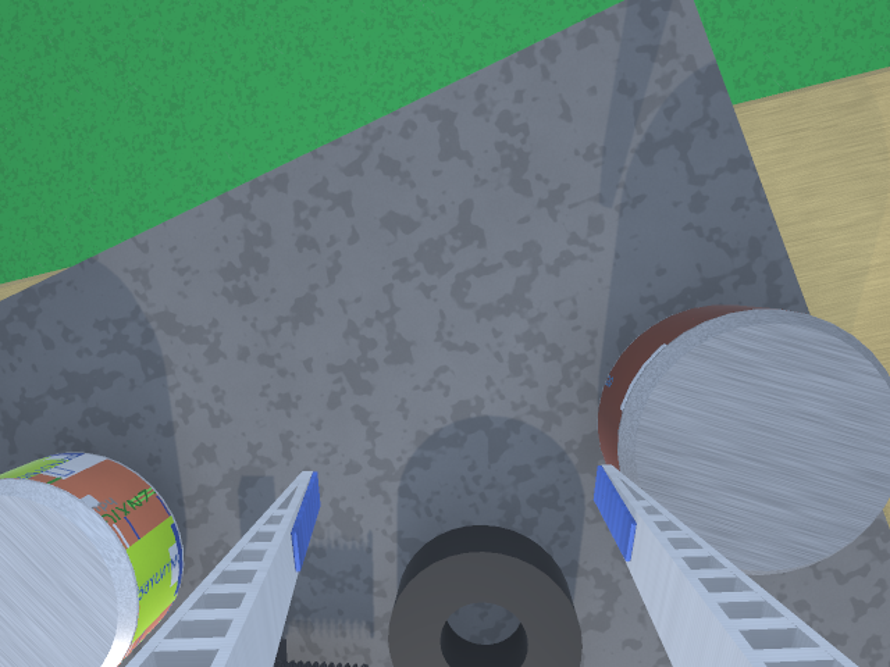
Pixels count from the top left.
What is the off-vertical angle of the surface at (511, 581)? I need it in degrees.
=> 90 deg
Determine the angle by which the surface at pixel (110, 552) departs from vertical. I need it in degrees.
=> 45 deg
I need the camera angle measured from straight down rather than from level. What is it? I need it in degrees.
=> 7 deg
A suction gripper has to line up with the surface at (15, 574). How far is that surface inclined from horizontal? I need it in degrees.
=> 0 deg
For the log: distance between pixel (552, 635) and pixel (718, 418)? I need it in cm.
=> 9.8 cm
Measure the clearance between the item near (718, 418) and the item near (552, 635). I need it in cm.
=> 3.8 cm
